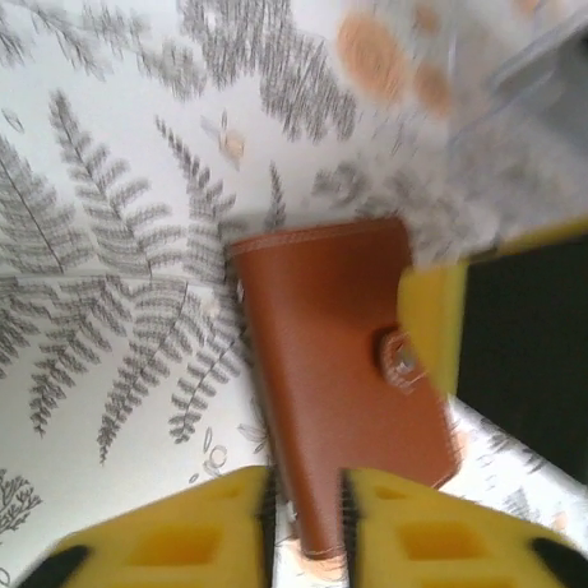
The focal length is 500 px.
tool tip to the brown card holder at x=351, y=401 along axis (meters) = 0.07
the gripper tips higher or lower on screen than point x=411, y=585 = higher
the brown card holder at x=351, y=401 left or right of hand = right
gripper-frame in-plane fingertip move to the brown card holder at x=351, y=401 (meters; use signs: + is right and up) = (0.01, -0.03)
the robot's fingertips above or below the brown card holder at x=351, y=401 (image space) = below
